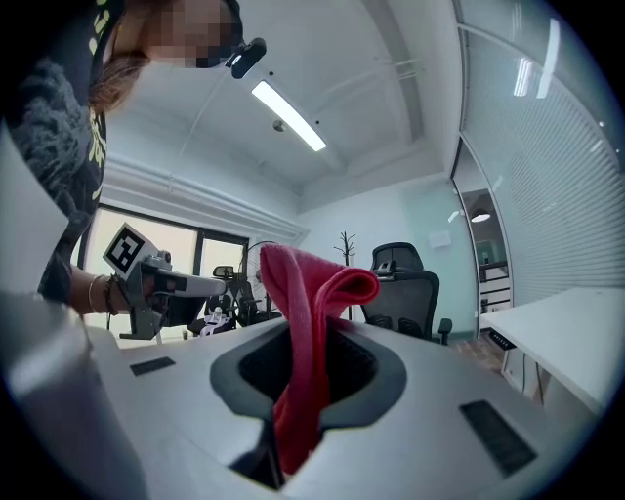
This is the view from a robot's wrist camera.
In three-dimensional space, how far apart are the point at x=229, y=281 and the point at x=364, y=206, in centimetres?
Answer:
256.1 cm
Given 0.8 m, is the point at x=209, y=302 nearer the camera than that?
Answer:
nope
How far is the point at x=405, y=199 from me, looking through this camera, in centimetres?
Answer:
204.5 cm
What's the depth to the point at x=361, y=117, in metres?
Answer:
1.916 m
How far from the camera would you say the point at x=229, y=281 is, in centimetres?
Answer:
201.1 cm
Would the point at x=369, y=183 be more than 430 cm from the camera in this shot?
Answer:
nope
